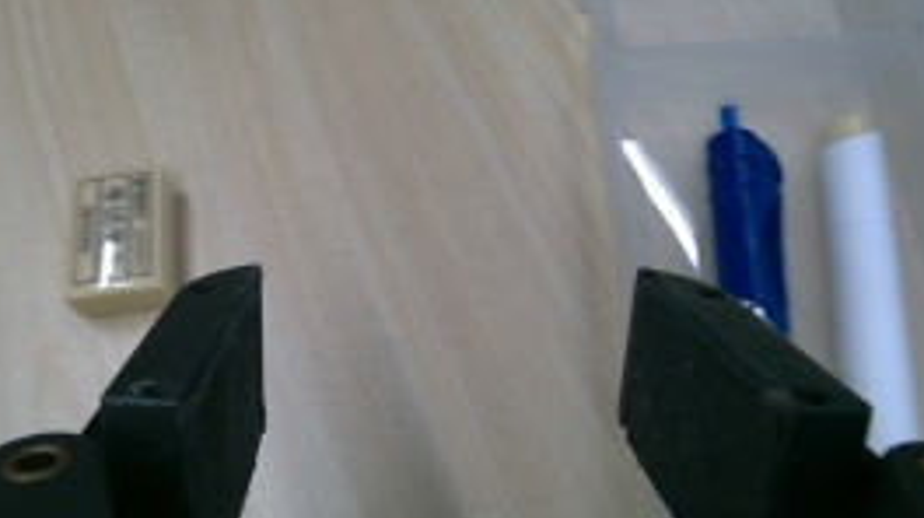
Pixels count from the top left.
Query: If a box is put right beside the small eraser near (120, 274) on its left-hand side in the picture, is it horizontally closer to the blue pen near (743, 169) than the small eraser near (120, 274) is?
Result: no
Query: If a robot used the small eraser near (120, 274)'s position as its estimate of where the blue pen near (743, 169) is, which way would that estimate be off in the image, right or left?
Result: left
